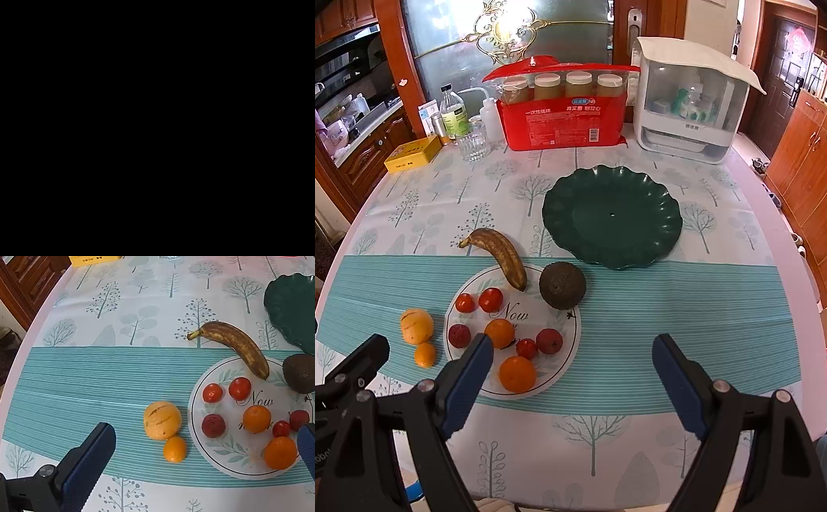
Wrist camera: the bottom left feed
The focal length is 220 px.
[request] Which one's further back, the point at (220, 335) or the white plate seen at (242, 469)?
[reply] The point at (220, 335), by depth.
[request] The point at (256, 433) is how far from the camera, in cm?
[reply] Estimated at 28.9 cm.
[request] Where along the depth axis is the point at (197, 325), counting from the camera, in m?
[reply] 0.399 m, roughly.
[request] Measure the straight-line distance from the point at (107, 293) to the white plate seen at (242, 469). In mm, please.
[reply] About 479 mm.
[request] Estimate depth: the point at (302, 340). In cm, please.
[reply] 32.0 cm or so.
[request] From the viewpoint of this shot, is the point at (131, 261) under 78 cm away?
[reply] Yes
